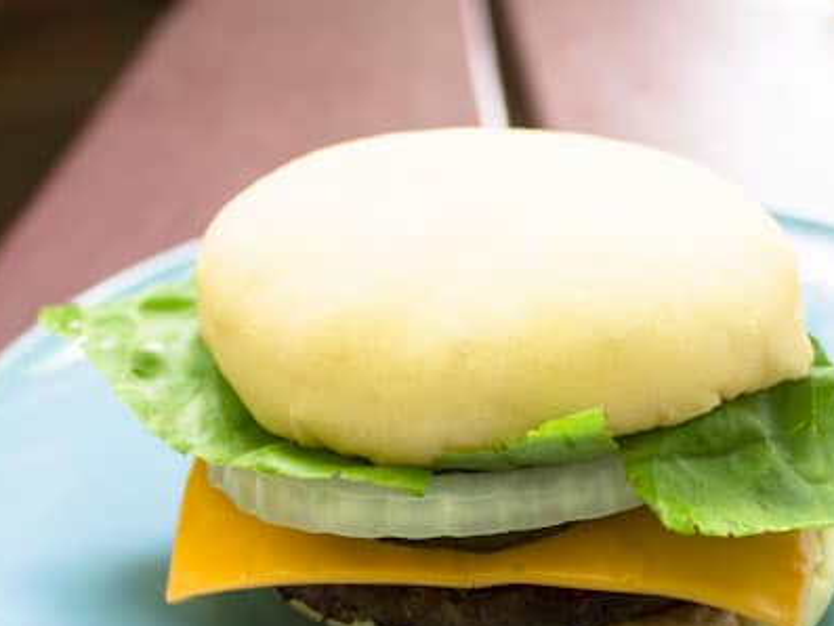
Q: So how far away from us is the beef patty in this picture (cm)? Roughly is fine.
A: 37 centimetres
Q: For this image, determine the depth of the orange cheese slice at x=538, y=564. Answer in cm. Roughly is fine.
A: 36 centimetres
Q: So how far away from us is the white onion slice at x=440, y=503 in this picture (cm)? Roughly is fine.
A: 35 centimetres
Q: Find the depth of the top bun at x=490, y=293. Answer in cm. Roughly is fine.
A: 35 centimetres
Q: i need the depth for the hamburger
Answer in cm. Roughly is fine.
A: 35 centimetres
Q: Along the viewing direction, how far away is point x=343, y=320 (cm)? Roughly is fine.
A: 35 centimetres
Q: Compute the depth of point x=482, y=501 in camera coordinates. Answer in cm. Roughly is fine.
A: 35 centimetres
